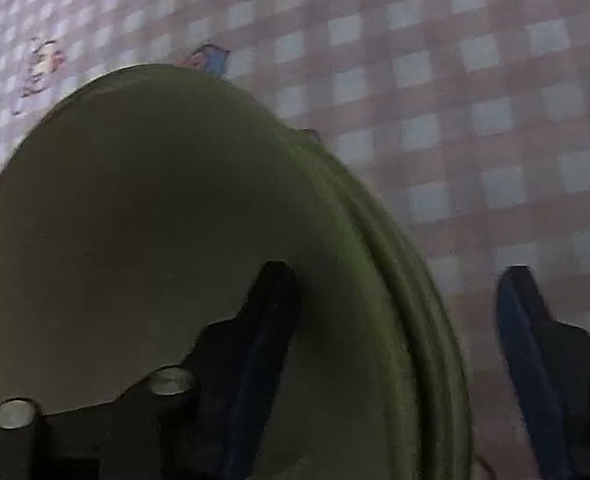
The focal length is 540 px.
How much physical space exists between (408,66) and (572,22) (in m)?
0.059

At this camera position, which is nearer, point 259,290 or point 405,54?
point 259,290

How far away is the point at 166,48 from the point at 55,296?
0.487ft

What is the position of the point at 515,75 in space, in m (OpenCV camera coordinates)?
(0.071, -0.052, 0.157)

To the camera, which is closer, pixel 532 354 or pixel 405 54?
pixel 532 354

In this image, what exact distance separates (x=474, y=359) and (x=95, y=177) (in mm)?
115

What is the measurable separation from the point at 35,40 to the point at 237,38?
182 mm

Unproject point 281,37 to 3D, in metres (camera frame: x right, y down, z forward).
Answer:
(-0.007, -0.081, 0.207)

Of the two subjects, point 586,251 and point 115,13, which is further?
point 115,13

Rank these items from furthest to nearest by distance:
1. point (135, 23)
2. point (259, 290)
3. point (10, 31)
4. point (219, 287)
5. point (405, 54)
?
point (10, 31)
point (135, 23)
point (405, 54)
point (219, 287)
point (259, 290)

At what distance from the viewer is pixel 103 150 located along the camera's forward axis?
0.378 feet

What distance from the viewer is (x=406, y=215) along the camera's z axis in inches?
6.68

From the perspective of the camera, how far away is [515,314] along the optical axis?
0.327ft

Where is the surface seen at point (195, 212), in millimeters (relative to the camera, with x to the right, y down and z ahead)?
(-23, -6, 124)

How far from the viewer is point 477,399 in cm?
15.0

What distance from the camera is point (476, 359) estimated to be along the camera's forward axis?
0.152 m

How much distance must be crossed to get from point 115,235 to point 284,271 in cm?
4.7

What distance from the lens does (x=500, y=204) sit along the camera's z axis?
6.10 inches

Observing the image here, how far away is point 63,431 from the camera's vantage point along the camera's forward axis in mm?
77

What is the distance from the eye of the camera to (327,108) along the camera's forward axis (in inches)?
7.51

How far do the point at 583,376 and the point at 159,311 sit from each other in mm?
103

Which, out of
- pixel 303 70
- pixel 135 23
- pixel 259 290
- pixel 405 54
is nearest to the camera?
pixel 259 290

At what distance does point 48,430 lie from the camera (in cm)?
7.7
